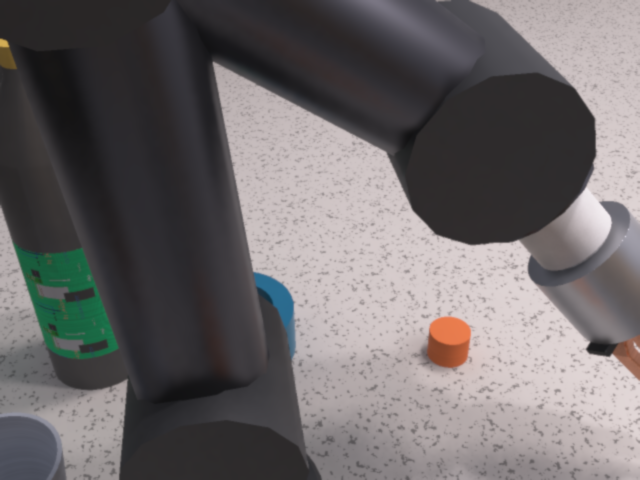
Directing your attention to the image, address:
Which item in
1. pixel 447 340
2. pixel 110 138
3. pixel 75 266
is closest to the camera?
pixel 110 138

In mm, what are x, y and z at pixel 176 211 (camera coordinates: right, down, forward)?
(-66, -13, 337)

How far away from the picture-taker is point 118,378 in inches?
26.26

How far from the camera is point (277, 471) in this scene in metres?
0.425

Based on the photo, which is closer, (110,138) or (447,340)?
(110,138)

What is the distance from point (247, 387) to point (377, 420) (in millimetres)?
241

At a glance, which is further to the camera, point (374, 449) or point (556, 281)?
point (374, 449)

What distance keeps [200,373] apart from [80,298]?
0.811ft

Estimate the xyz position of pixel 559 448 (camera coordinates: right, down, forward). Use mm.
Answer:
(197, 171, 604)

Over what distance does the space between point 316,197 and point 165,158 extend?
0.602 m

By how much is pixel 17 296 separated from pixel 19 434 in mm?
289

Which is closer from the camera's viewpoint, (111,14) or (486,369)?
(111,14)

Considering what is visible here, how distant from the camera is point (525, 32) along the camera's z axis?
4.480 ft

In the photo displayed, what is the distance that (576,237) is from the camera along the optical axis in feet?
1.503

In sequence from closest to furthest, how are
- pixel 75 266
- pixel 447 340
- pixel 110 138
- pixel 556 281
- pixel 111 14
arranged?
pixel 111 14, pixel 110 138, pixel 556 281, pixel 75 266, pixel 447 340

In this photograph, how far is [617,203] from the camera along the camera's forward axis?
48.7 centimetres

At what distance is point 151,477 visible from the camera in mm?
412

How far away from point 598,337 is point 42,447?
39.1 cm

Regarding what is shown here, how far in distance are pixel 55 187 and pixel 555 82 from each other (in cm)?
35.8

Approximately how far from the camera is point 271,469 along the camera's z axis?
423 mm

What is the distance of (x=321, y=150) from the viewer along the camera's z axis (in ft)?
3.333

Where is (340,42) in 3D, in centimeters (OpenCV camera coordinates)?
(0.9, -9.0, 33.4)

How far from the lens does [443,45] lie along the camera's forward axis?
0.372 meters
